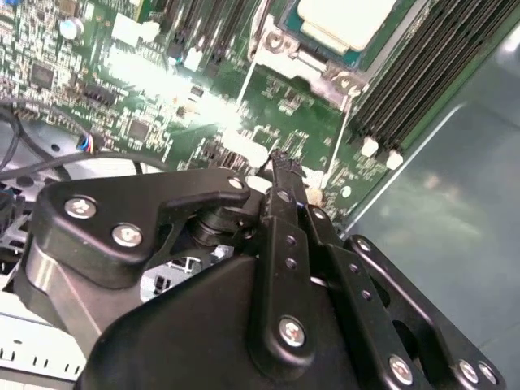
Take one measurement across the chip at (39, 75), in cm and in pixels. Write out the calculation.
Physical size ≈ 1.2 cm
Opposite edges: (31, 73), (53, 78)
Size in pixels = sqrt((53 - 31)^2 + (78 - 73)^2) = 23 px
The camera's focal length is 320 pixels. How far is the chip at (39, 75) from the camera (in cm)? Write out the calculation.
Depth = focal length * physical size / size in pixels = 320 * 1.2 / 23 = 16.7 cm
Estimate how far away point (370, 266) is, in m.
0.109
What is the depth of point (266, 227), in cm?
9.8
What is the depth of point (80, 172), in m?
0.234
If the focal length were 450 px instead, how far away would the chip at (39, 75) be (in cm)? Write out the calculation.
Depth = focal length * physical size / size in pixels = 450 * 1.2 / 23 = 23.5 cm
